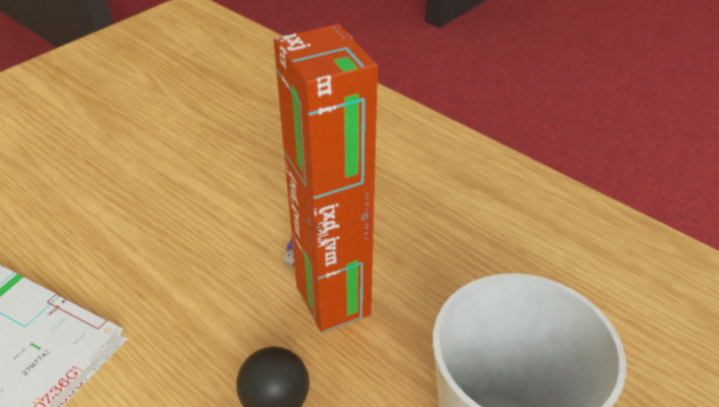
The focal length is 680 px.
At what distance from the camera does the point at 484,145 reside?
594mm

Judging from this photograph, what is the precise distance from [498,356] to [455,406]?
8.2cm

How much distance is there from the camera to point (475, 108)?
1.810m

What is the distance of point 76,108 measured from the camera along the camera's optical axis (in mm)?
632

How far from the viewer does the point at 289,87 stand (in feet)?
1.120

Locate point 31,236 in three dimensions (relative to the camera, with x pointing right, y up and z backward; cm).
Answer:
(-24.7, -2.5, -51.1)

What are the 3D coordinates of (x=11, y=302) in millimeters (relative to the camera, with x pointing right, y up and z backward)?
(-232, -66, -450)

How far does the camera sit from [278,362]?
0.381 meters

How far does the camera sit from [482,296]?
35.7cm

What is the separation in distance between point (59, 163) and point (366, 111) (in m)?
0.348

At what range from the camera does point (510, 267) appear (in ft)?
1.608

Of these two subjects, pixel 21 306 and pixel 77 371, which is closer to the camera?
pixel 77 371

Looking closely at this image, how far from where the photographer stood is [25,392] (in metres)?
0.401

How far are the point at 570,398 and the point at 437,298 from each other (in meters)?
0.127

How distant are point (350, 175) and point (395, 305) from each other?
0.135 m
